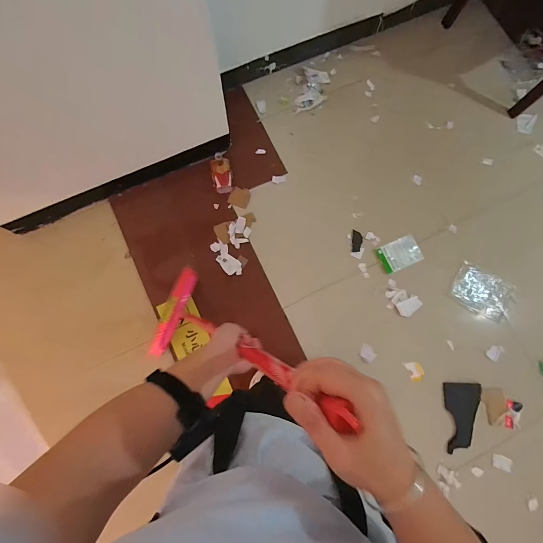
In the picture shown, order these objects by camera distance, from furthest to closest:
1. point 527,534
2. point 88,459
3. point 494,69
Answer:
point 494,69 → point 527,534 → point 88,459

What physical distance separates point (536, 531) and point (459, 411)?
0.434 metres

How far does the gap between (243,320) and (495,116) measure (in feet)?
4.751

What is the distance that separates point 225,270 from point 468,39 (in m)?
1.553

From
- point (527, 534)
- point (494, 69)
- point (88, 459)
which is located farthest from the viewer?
point (494, 69)

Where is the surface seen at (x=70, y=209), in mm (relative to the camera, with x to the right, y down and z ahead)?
(-792, -245, 1182)

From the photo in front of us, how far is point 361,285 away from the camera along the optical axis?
120.6 cm

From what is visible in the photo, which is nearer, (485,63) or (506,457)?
(506,457)

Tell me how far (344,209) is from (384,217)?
16.9 cm

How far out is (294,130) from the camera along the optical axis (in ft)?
4.224

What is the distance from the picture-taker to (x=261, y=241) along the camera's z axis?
1.247 m

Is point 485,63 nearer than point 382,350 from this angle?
No

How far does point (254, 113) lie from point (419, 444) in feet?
4.709

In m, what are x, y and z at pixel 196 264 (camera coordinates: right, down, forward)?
(-0.294, -0.026, 1.185)

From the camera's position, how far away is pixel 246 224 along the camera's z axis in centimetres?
120.4

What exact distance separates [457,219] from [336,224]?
498 mm

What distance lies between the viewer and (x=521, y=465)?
106.1 centimetres

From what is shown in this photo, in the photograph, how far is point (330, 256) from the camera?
1247 millimetres

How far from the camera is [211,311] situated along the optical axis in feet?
3.744

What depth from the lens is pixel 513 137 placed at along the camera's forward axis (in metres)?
1.354

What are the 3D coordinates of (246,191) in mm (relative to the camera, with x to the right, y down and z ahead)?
(-102, -328, 1233)

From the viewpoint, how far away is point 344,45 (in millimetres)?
1374
